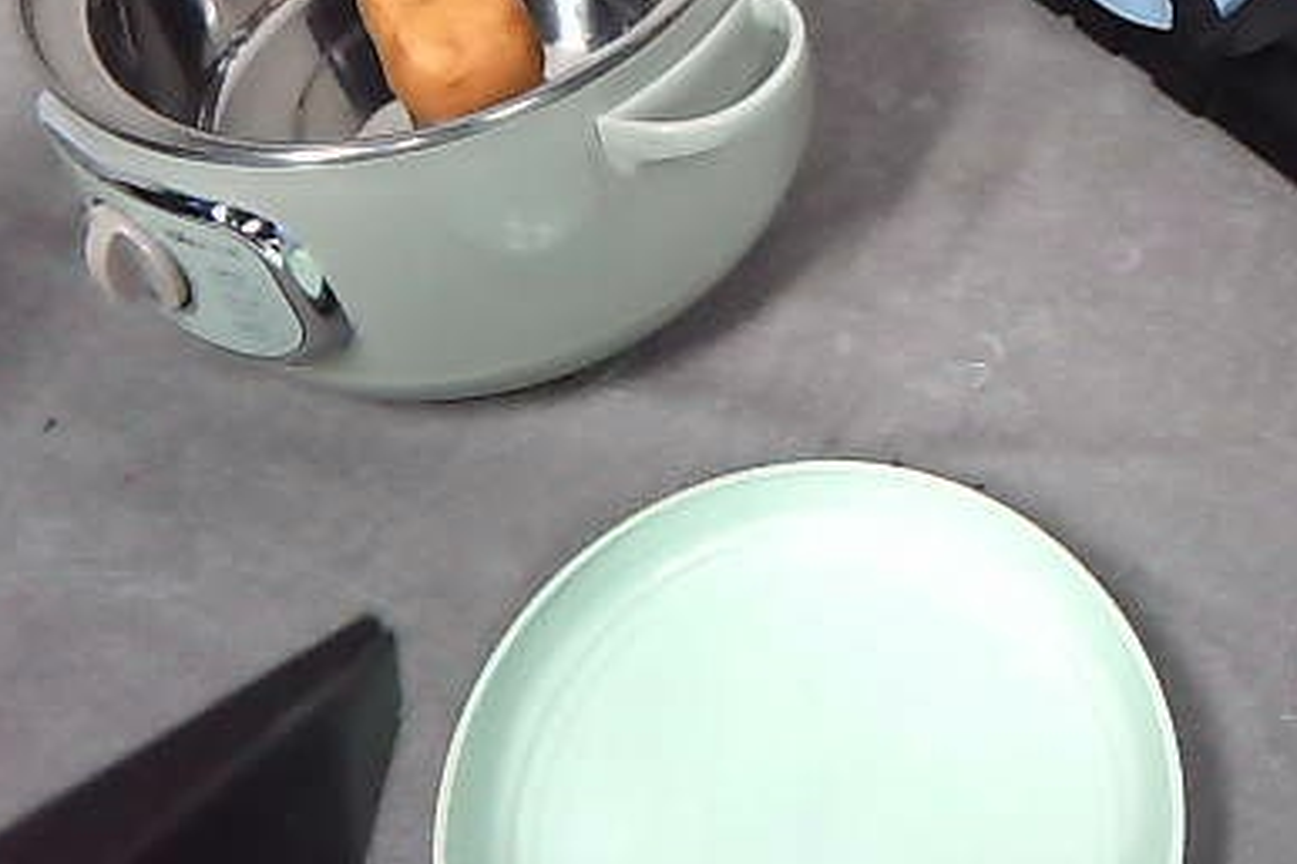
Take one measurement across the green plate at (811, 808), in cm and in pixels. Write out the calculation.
Actual size ≈ 20.1 cm
Edge pixels: (445, 784), (1181, 784)
Size in pixels = 1181 - 445 = 736 px
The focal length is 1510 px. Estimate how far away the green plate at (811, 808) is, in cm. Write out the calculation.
Depth = focal length · actual size / size in pixels = 1510 · 20.1 / 736 = 41.2 cm
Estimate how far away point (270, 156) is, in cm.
42.4
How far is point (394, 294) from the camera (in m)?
0.454
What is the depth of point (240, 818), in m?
0.096
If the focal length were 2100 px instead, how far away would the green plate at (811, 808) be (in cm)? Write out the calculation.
Depth = focal length · actual size / size in pixels = 2100 · 20.1 / 736 = 57.4 cm
